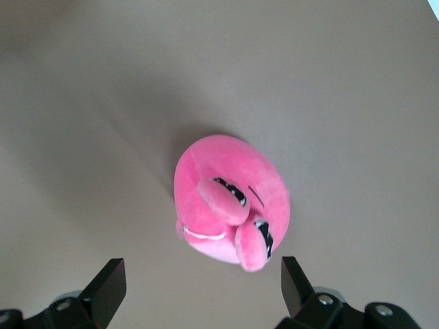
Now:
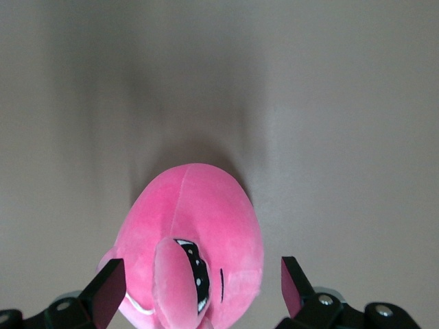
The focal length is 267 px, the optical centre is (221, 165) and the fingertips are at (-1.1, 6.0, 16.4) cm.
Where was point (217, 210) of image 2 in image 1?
[222, 154]
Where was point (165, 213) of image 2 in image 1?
[193, 177]
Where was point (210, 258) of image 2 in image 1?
[236, 182]
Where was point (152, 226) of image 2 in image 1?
[191, 189]
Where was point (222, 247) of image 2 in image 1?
[240, 173]
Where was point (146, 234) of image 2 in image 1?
[191, 195]
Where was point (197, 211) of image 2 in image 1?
[210, 162]
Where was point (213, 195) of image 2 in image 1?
[215, 148]
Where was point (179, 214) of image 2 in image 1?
[201, 171]
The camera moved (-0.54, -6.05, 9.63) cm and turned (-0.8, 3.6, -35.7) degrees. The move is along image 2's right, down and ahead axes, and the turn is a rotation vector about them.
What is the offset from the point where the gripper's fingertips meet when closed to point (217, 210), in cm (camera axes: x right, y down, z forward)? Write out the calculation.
Same point in image 1: (222, 154)
Lens distortion: small
Without the rotation = (222, 154) rotated by (0.8, -3.6, 35.7) degrees = (214, 148)
Parallax in y = 148 − 210 = -62 px
Pixels from centre = 148 − 165 = -17 px
Depth = (focal length × move down − pixels from centre × move ahead) ÷ parallax = (267 × (-6.05) − (-17) × 9.63) ÷ (-62) = (-1615.35 − (-163.71)) ÷ (-62) = -1451.64 ÷ (-62) = 23.4 cm
Right of the camera = (x − centre x) × depth ÷ focal length = (217 − 221) × 23.4 ÷ 267 = -0.4 cm
Down from the camera = (y − centre y) × depth ÷ focal length = (210 − 165) × 23.4 ÷ 267 = 3.9 cm
From the fingertips = (right, down, depth) − fingertips = (-0.4, 3.9, 23.4) − (-1.1, 6.0, 16.4) = (0.7, -2.1, 7.0) cm
Is that point where the fingertips would close? no
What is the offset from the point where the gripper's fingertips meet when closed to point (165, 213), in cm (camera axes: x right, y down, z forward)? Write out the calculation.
Same point in image 1: (193, 177)
Lens distortion: small
Without the rotation = (193, 177) rotated by (0.8, -3.6, 35.7) degrees = (176, 150)
Parallax in y = 150 − 213 = -63 px
Pixels from centre = 150 − 165 = -15 px
Depth = (focal length × move down − pixels from centre × move ahead) ÷ parallax = (267 × (-6.05) − (-15) × 9.63) ÷ (-63) = (-1615.35 − (-144.45)) ÷ (-63) = -1470.9 ÷ (-63) = 23.3 cm
Right of the camera = (x − centre x) × depth ÷ focal length = (165 − 221) × 23.3 ÷ 267 = -4.9 cm
Down from the camera = (y − centre y) × depth ÷ focal length = (213 − 165) × 23.3 ÷ 267 = 4.2 cm
From the fingertips = (right, down, depth) − fingertips = (-4.9, 4.2, 23.3) − (-1.1, 6.0, 16.4) = (-3.8, -1.8, 6.9) cm
Is that point where the fingertips would close? no
